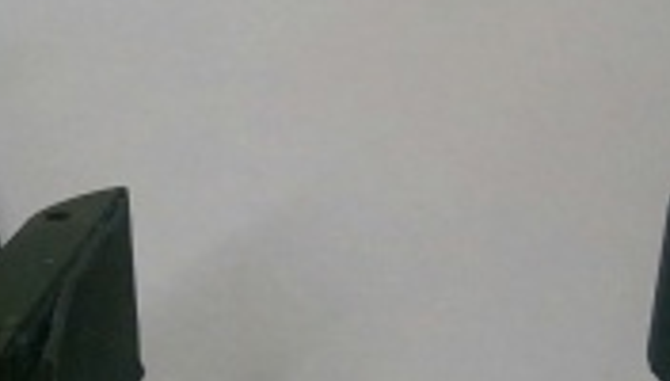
what is distance between the point at (51, 131) and the point at (302, 219)
Measure in inches. Answer in JSON.
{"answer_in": 2.3}

what is distance between the point at (196, 226) and the point at (348, 360)
Measure in inches. Answer in JSON.
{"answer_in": 1.7}

what is distance between the point at (230, 139) and the point at (519, 363)
Measure in inches. Answer in JSON.
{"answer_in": 3.3}

Say the depth of the point at (230, 139). Measure in inches. Answer in JSON.
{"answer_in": 7.5}

How much distance separates the camera from the point at (196, 226)? Measure in inches. Answer in JSON.
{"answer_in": 6.8}

Camera-to-point at (51, 131) range? Measure in inches. Answer in JSON.
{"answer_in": 6.9}

